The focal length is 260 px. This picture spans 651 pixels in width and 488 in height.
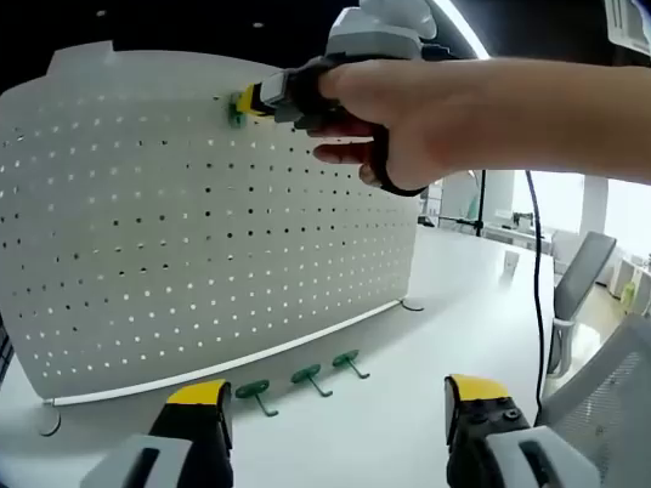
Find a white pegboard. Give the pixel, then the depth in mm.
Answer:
[187,233], 245 mm

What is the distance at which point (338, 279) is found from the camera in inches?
16.02

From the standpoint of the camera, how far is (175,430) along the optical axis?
0.055m

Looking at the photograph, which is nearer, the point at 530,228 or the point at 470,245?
the point at 470,245

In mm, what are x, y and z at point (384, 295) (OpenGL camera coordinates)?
(120, -104, -506)

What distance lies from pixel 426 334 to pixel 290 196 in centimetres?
33.2

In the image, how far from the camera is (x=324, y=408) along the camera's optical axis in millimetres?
250

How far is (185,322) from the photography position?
25.7cm

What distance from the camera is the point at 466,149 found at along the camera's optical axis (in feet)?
0.341

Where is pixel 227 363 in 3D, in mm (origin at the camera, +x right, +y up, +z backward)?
(-134, -159, -302)

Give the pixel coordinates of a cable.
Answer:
(537, 305)

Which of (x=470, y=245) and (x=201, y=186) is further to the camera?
(x=470, y=245)

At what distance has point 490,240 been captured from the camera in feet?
5.293

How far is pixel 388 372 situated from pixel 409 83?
0.338m

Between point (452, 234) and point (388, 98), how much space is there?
1.817 m

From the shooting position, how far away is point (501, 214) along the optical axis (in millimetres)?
3284

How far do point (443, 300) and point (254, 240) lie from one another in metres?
0.484

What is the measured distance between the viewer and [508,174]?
4.139 metres

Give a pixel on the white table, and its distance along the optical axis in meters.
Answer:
(345, 452), 0.189 meters

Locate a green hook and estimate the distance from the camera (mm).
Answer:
(237, 108), 234 mm

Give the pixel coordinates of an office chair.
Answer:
(582, 276)

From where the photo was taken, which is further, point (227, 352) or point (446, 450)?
point (227, 352)
